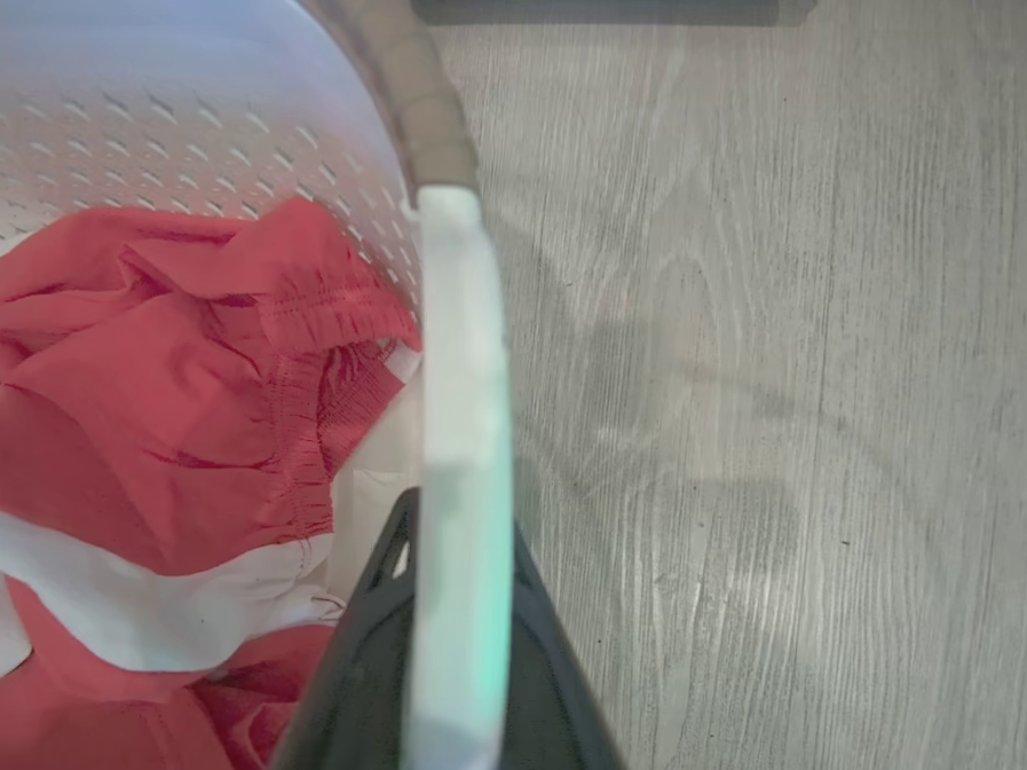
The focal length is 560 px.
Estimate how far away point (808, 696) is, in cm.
25.9
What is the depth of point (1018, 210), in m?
0.260
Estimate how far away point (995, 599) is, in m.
0.249
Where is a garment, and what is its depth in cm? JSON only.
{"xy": [127, 385], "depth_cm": 17.1}
